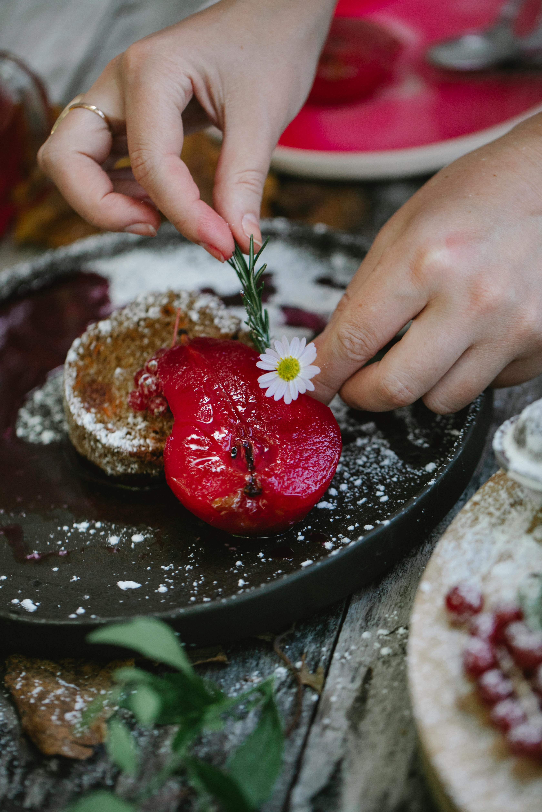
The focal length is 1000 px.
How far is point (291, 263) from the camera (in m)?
0.478
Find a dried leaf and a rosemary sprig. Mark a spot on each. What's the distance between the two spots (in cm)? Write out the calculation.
Dried leaf: pixel (60, 702), depth ≈ 33.2 cm
Rosemary sprig: pixel (253, 293), depth ≈ 36.9 cm
Gap in the image plane ≈ 15.4 cm
Depth gap = 36.9 − 33.2 = 3.7 cm
Total distance = √(gap in the image plane² + depth gap²) = √(15.4² + 3.7²) = 15.8 cm
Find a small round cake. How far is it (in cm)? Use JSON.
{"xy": [117, 372], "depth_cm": 40.8}
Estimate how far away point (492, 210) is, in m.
0.357
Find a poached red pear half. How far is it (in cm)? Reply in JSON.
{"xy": [242, 440], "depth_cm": 35.0}
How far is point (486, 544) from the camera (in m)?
0.318
